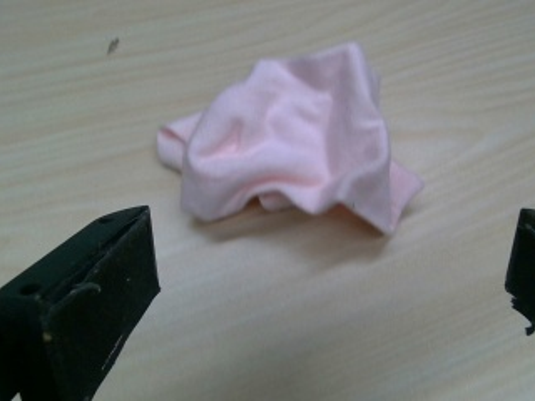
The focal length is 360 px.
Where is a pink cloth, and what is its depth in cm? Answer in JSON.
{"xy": [283, 144], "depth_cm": 16.0}
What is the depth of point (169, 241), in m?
0.17
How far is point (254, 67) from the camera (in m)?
0.17
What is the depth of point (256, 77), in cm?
16.4
